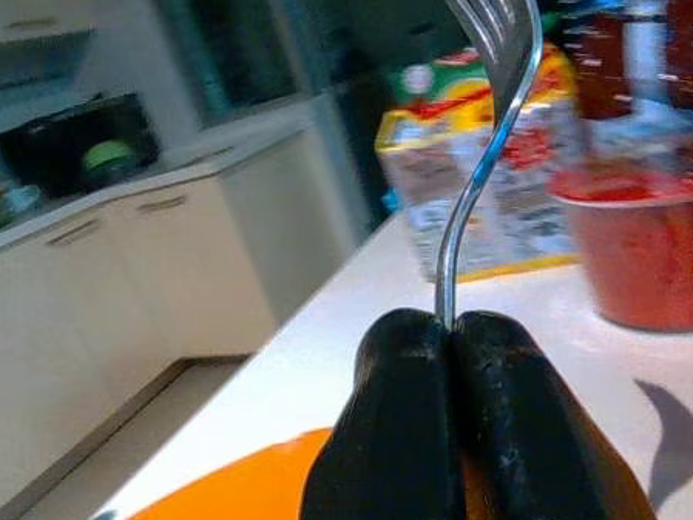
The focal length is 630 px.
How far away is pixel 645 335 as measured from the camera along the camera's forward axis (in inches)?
13.11

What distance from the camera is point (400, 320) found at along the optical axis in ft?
0.305

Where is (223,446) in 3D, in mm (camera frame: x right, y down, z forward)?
(-72, 111, 372)

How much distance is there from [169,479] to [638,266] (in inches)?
11.19

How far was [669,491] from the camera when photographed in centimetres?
22.6

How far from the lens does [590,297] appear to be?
39.6 cm

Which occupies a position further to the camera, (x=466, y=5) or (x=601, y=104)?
(x=601, y=104)

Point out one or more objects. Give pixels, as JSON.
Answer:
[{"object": "fork", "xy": [508, 76]}]

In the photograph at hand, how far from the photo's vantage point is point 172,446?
39.2 cm

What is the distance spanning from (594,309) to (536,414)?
0.330m

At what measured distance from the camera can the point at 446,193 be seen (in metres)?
0.462

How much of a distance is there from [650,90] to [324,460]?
388 mm

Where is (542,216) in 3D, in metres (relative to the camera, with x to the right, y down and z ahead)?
(0.141, -0.031, 0.442)

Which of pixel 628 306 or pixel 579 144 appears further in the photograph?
pixel 579 144

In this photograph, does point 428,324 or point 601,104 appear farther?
point 601,104

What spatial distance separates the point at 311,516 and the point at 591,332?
0.328 m

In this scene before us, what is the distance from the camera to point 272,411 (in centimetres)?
39.3

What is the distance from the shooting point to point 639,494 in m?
0.064
